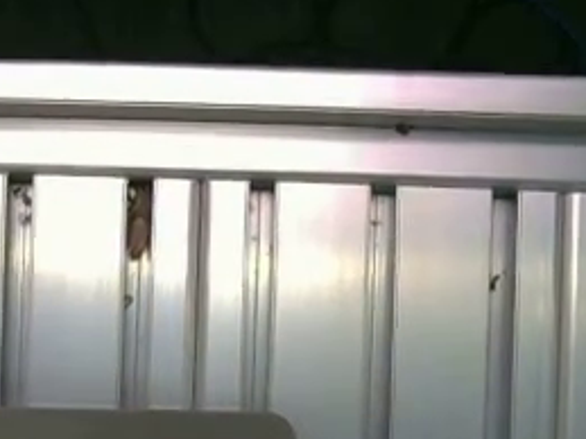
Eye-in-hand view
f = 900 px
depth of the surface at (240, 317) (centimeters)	30
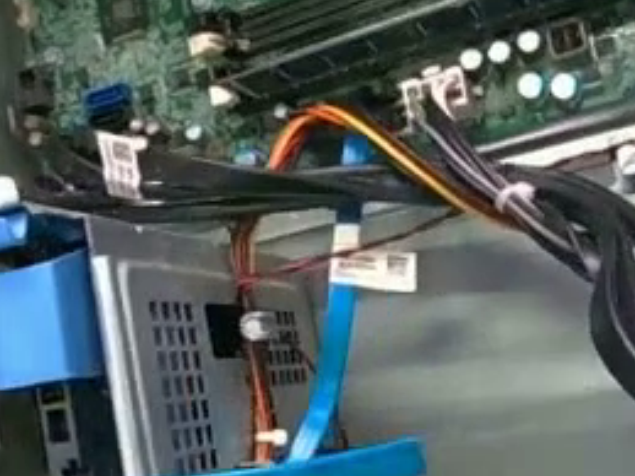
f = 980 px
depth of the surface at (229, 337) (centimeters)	28
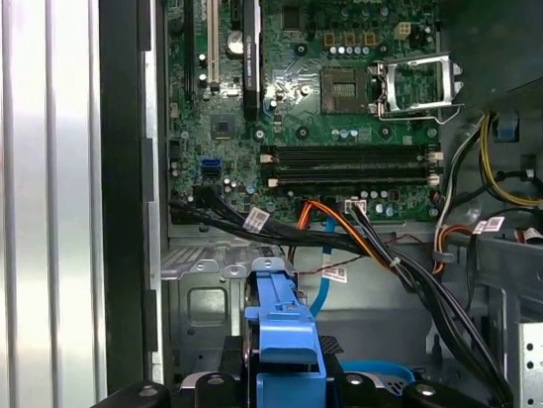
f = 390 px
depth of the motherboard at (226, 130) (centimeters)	35
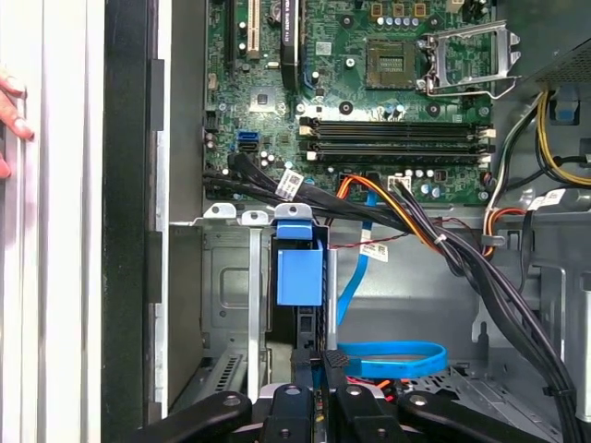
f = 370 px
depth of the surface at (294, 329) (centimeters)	18
